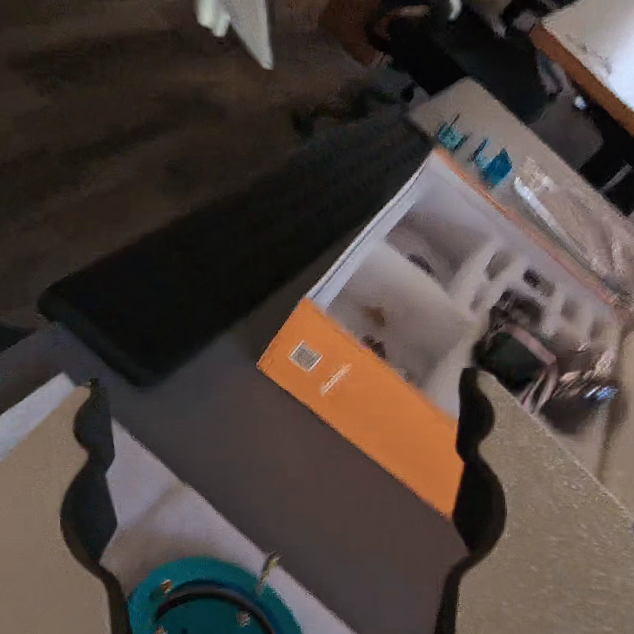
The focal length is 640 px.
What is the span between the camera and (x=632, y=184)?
4.726ft

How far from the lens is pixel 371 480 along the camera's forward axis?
0.49 m

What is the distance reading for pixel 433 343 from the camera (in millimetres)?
602

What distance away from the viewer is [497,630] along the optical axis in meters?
0.07

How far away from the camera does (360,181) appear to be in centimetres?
73.9

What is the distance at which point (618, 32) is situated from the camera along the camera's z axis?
1.70 m

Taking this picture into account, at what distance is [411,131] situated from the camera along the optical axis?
2.897ft

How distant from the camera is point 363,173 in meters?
0.75

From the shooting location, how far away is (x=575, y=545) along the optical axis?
84 mm
